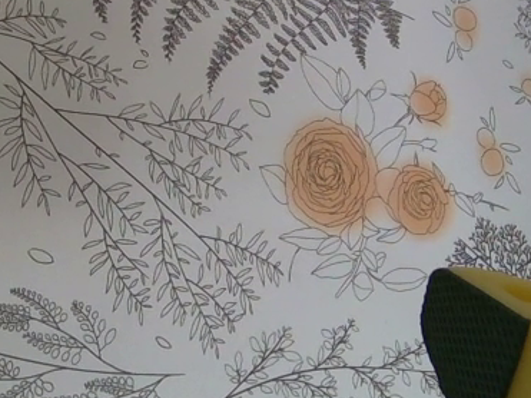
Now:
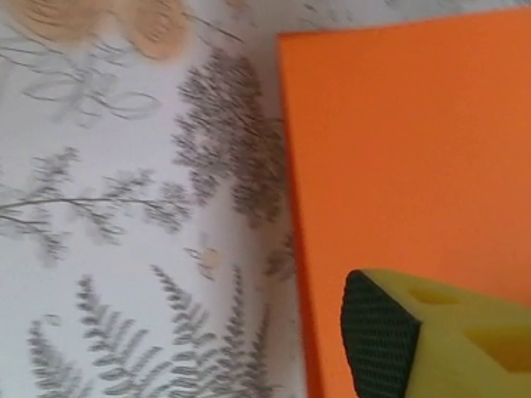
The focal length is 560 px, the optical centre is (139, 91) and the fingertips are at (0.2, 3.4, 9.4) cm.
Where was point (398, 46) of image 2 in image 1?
out of view
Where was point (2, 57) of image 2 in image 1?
[292, 245]
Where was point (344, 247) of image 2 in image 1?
out of view
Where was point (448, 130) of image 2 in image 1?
out of view
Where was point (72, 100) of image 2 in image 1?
[350, 277]
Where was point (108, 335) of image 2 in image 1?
out of view
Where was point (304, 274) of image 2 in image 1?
out of view
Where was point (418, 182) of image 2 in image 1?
out of view
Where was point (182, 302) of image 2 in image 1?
out of view
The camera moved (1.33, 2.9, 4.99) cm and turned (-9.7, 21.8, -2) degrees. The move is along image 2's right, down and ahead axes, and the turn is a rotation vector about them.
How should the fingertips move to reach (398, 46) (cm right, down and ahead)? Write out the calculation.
Match in image 1: out of view, so can't triangulate
Estimated depth ≈ 17.8 cm
Right of the camera = (x - centre x) × depth / focal length = (398 - 139) × 17.8 / 560 = 8.2 cm
Down from the camera = (y - centre y) × depth / focal length = (46 - 91) × 17.8 / 560 = -1.4 cm
From the fingertips = (right, down, depth) - fingertips = (8.2, -1.4, 17.8) - (0.2, 3.4, 9.4) = (8.0, -4.8, 8.4) cm
If I closed now, would that point be between the fingertips? no
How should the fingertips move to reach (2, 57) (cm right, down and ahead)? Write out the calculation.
Match in image 1: (292, 245)
Lens distortion: small
Corrected for the turn = (292, 245) rotated by (9.7, -21.8, 2) degrees = (70, 144)
Disparity in y = 144 - 57 = 87 px
Pixels from centre = 144 - 91 = 53 px
Depth = (focal length × move down - pixels from centre × move ahead) / disparity = (560 × 2.9 - 53 × 4.99) / 87 = (1624 - 264.47) / 87 = 1359.53 / 87 = 15.6 cm
Right of the camera = (x - centre x) × depth / focal length = (2 - 139) × 15.6 / 560 = -3.8 cm
Down from the camera = (y - centre y) × depth / focal length = (57 - 91) × 15.6 / 560 = -0.9 cm
From the fingertips = (right, down, depth) - fingertips = (-3.8, -0.9, 15.6) - (0.2, 3.4, 9.4) = (-4.0, -4.3, 6.2) cm
If I closed now, would that point be between the fingertips? no
